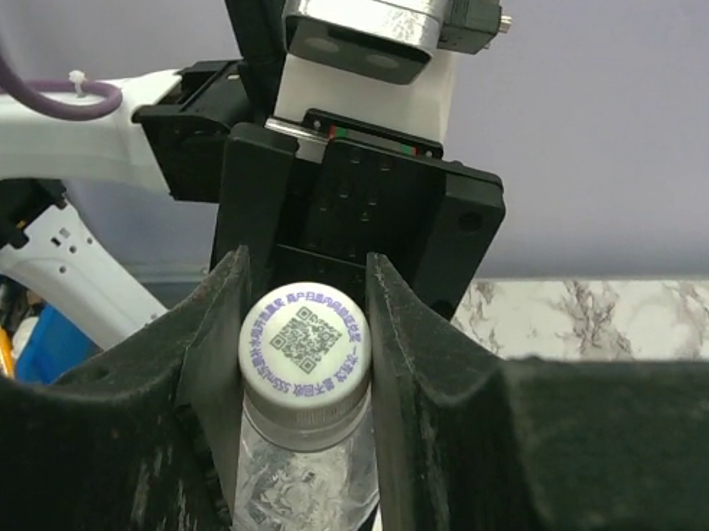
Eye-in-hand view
1. Current distance from fingertips to the white cap at (305, 338)? Reply in plain English.
3.4cm, roughly.
2. I want to know the distance between the gripper fingertips and the bottle at (308, 465). Reply in plain English.
I'd put it at 4.8cm.
